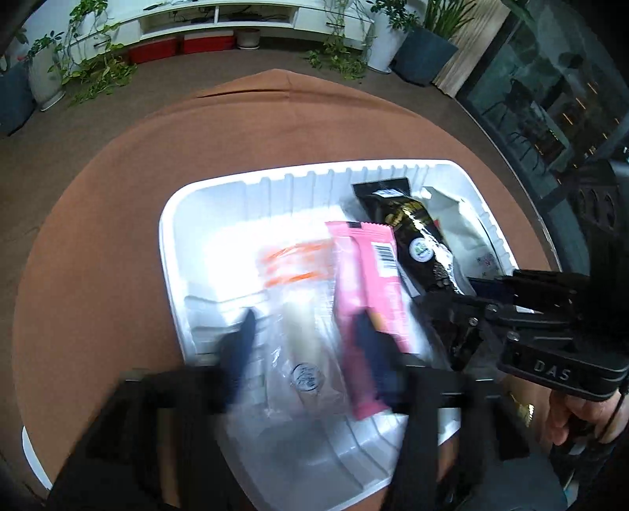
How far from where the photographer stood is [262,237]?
185mm

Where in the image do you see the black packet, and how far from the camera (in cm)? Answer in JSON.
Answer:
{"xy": [416, 244], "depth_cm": 17.4}

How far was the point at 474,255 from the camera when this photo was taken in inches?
7.37

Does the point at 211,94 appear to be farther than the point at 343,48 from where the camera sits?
No

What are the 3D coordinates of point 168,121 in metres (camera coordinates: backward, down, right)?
(-0.224, -0.156, -0.163)

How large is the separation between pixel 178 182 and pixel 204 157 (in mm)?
41

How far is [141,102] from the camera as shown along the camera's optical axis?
0.893 m

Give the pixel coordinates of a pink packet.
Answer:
(369, 283)

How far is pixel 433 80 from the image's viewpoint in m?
1.672

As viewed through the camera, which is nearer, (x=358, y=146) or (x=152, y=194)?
(x=152, y=194)

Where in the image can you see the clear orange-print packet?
(298, 298)

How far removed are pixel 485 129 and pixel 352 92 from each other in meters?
2.554

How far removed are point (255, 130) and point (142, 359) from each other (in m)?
0.264

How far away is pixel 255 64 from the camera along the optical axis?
3.923 ft

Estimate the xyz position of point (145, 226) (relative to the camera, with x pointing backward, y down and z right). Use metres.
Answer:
(-0.190, -0.025, -0.150)

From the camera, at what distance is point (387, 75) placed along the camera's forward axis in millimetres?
1558

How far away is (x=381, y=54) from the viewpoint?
4.526 feet

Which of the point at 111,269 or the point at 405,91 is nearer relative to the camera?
the point at 111,269

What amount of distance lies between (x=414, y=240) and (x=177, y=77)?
1.594 m

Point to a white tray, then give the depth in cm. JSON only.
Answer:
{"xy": [205, 219], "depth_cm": 16.4}

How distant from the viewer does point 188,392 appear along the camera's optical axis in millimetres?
61

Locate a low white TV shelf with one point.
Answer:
[235,15]
